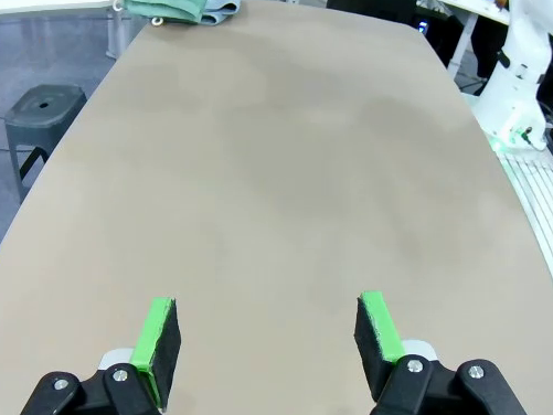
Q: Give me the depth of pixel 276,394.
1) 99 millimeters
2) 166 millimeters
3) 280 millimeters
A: 3) 280 millimeters
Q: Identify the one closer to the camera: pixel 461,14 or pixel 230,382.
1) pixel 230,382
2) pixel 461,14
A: 1) pixel 230,382
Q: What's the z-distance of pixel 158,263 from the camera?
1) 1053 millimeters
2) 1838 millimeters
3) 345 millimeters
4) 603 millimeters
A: 3) 345 millimeters
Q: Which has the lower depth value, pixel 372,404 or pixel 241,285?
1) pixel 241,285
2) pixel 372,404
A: 2) pixel 372,404
